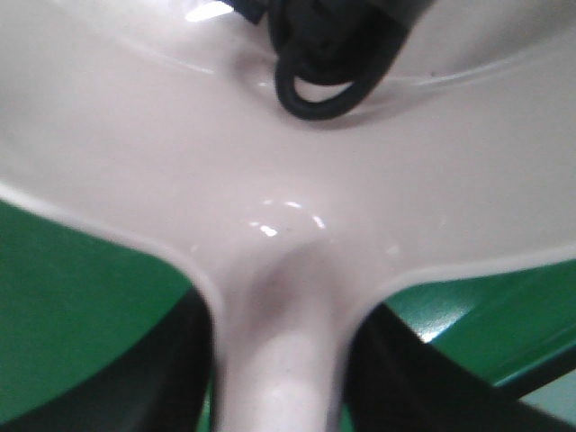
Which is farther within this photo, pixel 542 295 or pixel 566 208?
pixel 542 295

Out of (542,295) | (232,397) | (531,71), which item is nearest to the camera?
(232,397)

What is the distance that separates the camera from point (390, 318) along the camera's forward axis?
0.090 metres

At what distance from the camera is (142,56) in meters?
0.126

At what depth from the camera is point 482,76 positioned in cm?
11.8

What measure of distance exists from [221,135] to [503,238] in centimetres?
7.3

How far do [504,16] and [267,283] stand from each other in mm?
88

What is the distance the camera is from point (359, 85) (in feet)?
0.354

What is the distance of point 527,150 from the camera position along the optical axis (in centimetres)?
10.1

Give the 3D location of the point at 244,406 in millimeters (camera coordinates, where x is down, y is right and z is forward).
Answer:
(39, -5, 83)

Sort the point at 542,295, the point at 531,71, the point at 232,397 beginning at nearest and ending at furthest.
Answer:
1. the point at 232,397
2. the point at 531,71
3. the point at 542,295

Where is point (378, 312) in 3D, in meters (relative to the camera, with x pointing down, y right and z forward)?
(0.024, 0.021, 0.091)

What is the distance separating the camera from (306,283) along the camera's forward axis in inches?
3.77

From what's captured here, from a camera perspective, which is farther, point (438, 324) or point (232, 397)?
point (438, 324)

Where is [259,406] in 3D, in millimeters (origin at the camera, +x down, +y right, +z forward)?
(39, -2, 82)

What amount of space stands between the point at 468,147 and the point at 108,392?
0.305 feet

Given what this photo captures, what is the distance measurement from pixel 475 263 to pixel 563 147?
31mm

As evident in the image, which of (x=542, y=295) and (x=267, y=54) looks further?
(x=542, y=295)

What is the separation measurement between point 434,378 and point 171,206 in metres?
0.066

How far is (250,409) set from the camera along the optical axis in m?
0.082

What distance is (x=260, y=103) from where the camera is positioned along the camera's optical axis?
0.423ft

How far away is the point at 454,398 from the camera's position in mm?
64

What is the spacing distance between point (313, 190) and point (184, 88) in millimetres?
48
